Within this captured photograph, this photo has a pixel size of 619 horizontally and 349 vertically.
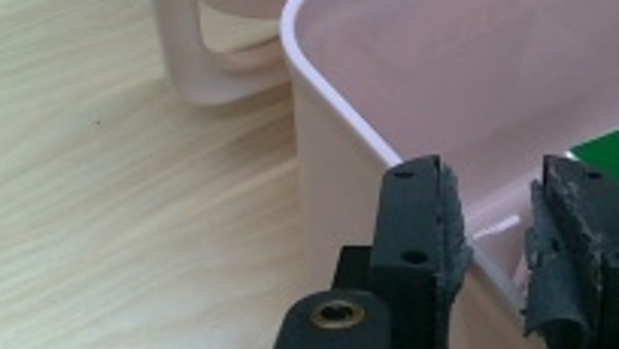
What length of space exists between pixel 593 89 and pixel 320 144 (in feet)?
0.47

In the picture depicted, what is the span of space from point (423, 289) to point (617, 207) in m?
0.03

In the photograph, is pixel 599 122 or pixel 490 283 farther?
pixel 599 122

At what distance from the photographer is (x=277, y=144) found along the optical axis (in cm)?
29.1

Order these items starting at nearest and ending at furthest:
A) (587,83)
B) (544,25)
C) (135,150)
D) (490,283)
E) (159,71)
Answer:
(490,283) → (544,25) → (587,83) → (135,150) → (159,71)

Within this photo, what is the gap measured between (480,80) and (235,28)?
0.17 meters

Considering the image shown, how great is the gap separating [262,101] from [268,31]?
51 millimetres

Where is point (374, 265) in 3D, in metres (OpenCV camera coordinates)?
(0.008, 0.011, 0.077)

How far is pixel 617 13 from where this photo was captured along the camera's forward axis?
215 mm

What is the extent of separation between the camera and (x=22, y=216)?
0.884 ft

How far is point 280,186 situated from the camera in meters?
0.28

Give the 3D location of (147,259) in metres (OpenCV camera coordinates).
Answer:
(-0.057, 0.031, 0.255)

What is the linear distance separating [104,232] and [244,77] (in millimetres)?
79

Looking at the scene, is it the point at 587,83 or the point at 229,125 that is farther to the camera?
the point at 229,125

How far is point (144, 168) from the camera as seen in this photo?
284mm

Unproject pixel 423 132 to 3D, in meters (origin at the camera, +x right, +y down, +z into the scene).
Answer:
(0.035, -0.013, 0.201)

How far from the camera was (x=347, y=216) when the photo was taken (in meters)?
0.15

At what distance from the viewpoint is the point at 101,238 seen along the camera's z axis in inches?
10.31

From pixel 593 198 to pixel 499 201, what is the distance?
159 mm

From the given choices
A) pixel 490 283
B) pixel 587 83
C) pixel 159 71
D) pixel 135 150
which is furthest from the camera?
pixel 159 71

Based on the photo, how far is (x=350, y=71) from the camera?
17.1 cm

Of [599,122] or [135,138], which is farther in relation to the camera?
[135,138]

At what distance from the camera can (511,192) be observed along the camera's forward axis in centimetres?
24.4
